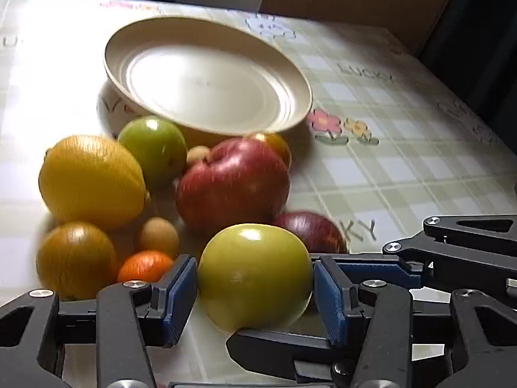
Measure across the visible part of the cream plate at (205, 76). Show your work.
Physical size ≈ 19.4 cm
Opposite edges: (105, 50), (311, 103)
Size in the image = √((311 − 105)² + (103 − 50)²) = 213 px
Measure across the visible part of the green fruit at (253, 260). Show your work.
Physical size ≈ 3.8 cm
Opposite edges: (252, 223), (257, 327)
Size in the image = √((257 − 252)² + (327 − 223)²) = 104 px
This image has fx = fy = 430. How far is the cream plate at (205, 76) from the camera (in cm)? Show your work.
Distance = focal length × physical size ÷ size in the image = 430 × 19.4 ÷ 213 = 39.2 cm
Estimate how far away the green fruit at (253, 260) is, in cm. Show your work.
Distance = focal length × physical size ÷ size in the image = 430 × 3.8 ÷ 104 = 15.7 cm
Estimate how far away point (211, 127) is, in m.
0.352
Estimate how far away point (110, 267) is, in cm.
19.9
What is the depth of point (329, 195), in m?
0.341
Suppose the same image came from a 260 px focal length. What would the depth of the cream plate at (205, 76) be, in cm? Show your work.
Distance = focal length × physical size ÷ size in the image = 260 × 19.4 ÷ 213 = 23.7 cm
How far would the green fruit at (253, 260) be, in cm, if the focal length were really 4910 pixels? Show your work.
Distance = focal length × physical size ÷ size in the image = 4910 × 3.8 ÷ 104 = 179.4 cm
